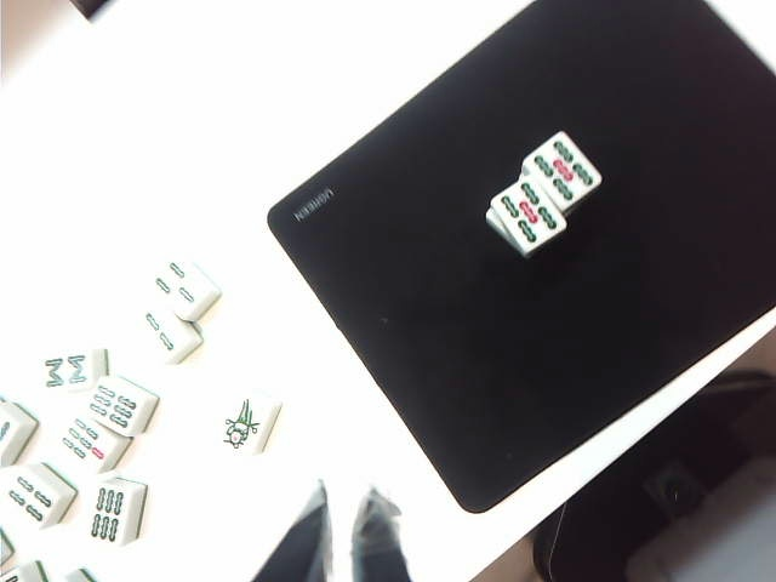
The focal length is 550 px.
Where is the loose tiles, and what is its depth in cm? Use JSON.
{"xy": [109, 412], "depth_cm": 43.6}
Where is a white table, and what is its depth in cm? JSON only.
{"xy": [182, 144], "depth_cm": 47.5}
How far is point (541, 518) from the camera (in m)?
0.392
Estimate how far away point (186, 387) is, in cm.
45.0
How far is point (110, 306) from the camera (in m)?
0.471
